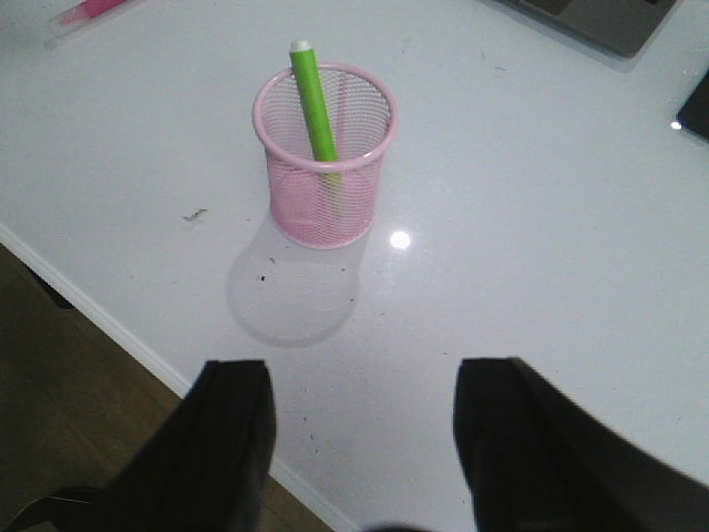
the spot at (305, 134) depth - 15.3 inches
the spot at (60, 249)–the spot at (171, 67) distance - 7.7 inches
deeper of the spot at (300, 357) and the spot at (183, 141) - the spot at (183, 141)
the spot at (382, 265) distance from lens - 15.6 inches
